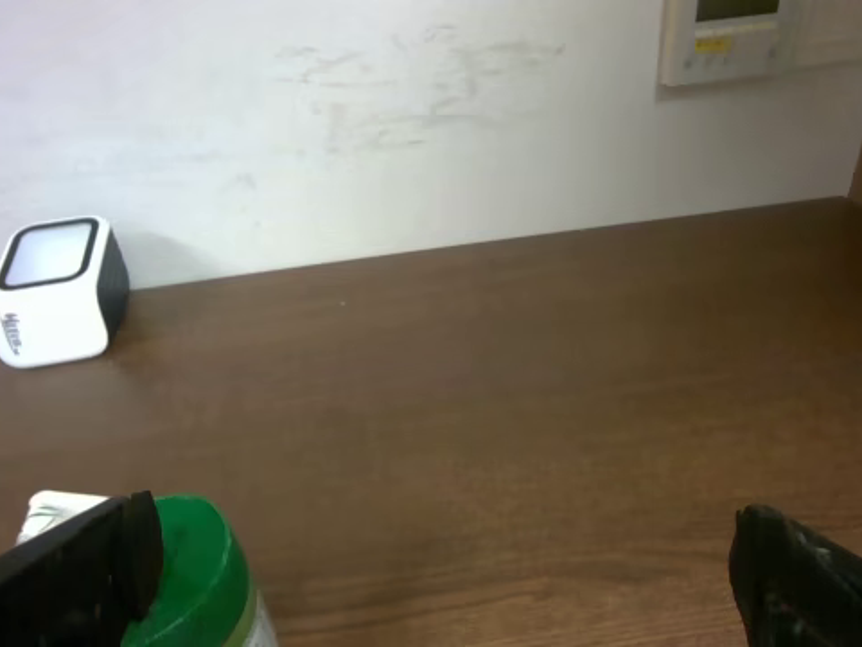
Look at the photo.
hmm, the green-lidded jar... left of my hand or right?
left
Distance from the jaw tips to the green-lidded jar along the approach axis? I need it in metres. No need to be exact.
approximately 0.06 meters
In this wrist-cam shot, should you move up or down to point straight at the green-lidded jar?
down
